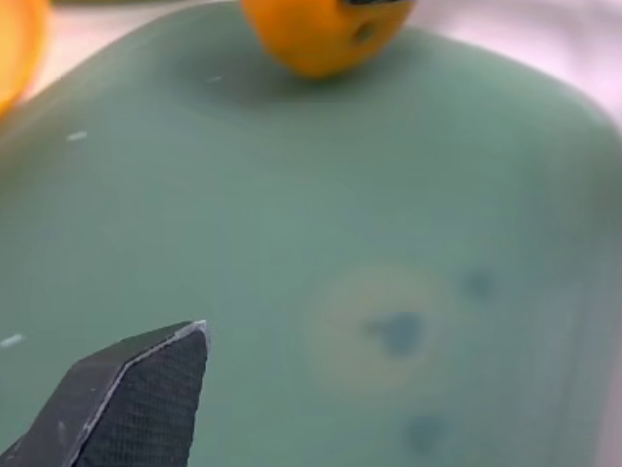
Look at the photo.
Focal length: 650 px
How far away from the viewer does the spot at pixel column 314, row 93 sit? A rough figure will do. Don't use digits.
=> two hundred fifty-five millimetres
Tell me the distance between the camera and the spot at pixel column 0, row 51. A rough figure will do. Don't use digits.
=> two hundred sixty-five millimetres
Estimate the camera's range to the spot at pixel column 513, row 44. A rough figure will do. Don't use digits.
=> two hundred eighty-nine millimetres
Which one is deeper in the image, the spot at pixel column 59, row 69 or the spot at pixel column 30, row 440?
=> the spot at pixel column 59, row 69
